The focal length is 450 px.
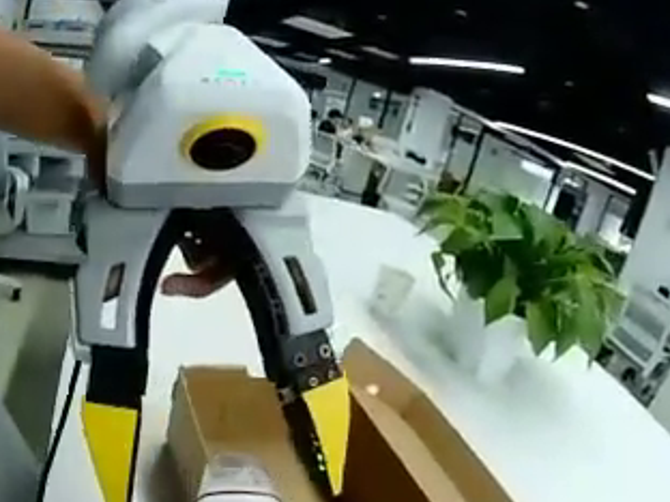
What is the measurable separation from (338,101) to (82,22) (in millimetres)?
4015

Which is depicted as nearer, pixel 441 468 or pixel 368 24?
pixel 441 468

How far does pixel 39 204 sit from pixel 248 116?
100.18 inches

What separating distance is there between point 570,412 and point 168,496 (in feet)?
2.346

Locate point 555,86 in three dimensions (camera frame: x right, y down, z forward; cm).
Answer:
(273.3, -206.7, 484.6)

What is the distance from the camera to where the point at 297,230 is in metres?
0.198

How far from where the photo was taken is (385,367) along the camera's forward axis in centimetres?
47.1

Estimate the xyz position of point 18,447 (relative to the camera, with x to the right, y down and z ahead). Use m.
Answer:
(-0.247, 0.150, 0.268)

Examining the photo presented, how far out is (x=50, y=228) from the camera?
2231 millimetres

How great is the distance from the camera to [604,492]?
0.520m

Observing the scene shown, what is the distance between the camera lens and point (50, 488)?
0.273 meters

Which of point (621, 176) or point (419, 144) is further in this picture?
point (419, 144)

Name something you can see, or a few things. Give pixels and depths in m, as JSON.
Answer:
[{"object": "open shoe box", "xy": [396, 485], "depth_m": 0.330}]

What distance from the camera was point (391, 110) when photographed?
20.627ft

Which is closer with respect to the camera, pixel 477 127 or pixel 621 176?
pixel 621 176

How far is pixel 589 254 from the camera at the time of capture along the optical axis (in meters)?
0.655

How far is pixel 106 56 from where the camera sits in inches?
5.15

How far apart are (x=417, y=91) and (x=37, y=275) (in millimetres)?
5448
